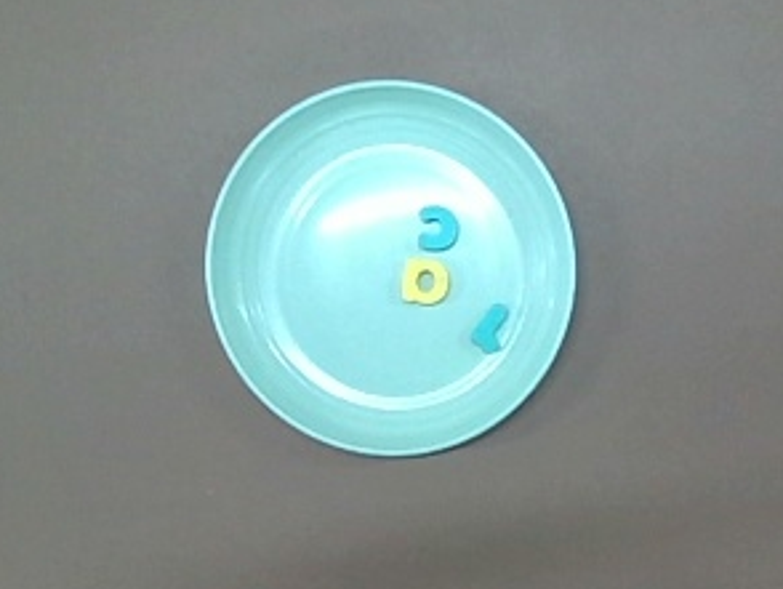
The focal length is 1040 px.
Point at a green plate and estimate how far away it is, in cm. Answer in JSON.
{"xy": [310, 355], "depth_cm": 57.3}
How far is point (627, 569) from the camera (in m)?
0.598
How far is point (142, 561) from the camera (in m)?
0.596
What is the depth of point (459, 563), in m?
0.597
